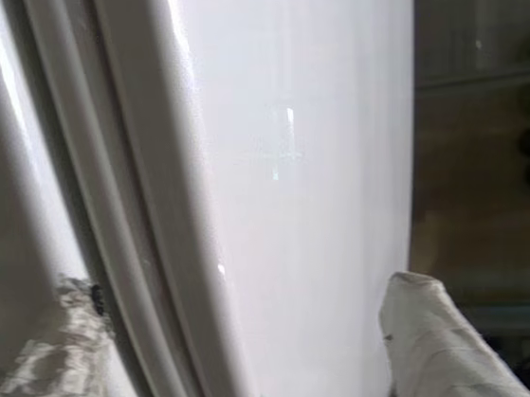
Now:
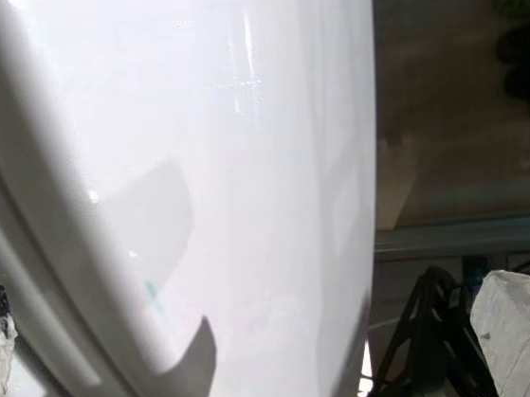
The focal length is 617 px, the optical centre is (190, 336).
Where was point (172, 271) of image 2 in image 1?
[268, 383]
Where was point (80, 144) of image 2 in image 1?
[230, 307]
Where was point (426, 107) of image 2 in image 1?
[451, 190]
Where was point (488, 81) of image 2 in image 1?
[512, 172]
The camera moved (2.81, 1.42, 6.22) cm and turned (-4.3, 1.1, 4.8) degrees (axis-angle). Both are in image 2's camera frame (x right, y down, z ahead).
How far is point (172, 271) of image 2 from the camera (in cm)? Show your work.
Same point in image 1: (268, 383)
Lens distortion: small
Without the rotation = (268, 383) rotated by (4.3, -1.1, -4.8) degrees = (258, 330)
Shift in x = 258 − 172 = 86 px
Pixels from centre = 258 − 190 = 68 px
Depth = (focal length × move right − pixels from centre × move ahead) / shift = (617 × 2.81 − 68 × 6.22) / 86 = (1733.77 − 422.96) / 86 = 1310.81 / 86 = 15.2 cm
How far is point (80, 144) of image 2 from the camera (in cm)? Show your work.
Same point in image 1: (230, 307)
Lens distortion: small
Without the rotation = (230, 307) rotated by (4.3, -1.1, -4.8) degrees = (214, 258)
Shift in x = 214 − 80 = 134 px
Pixels from centre = 214 − 190 = 24 px
Depth = (focal length × move right − pixels from centre × move ahead) / shift = (617 × 2.81 − 24 × 6.22) / 134 = (1733.77 − 149.28) / 134 = 1584.49 / 134 = 11.8 cm
